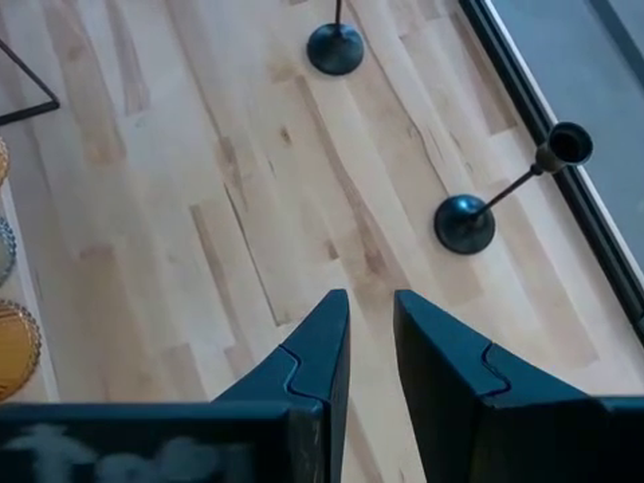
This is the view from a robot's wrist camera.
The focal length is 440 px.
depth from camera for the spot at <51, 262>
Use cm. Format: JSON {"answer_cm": 46}
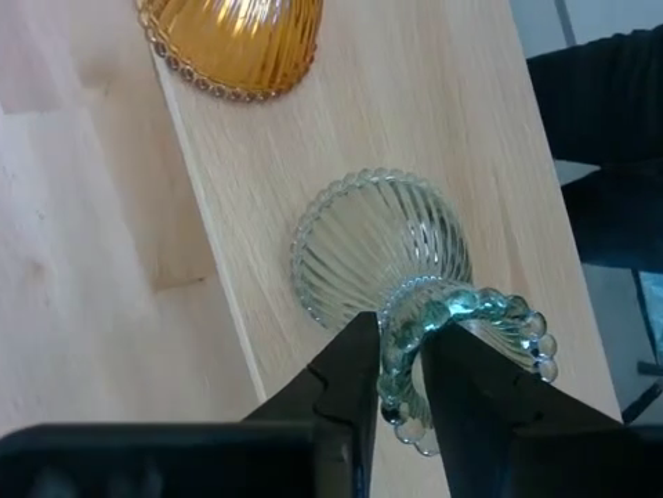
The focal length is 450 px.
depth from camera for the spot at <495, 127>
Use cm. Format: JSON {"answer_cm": 23}
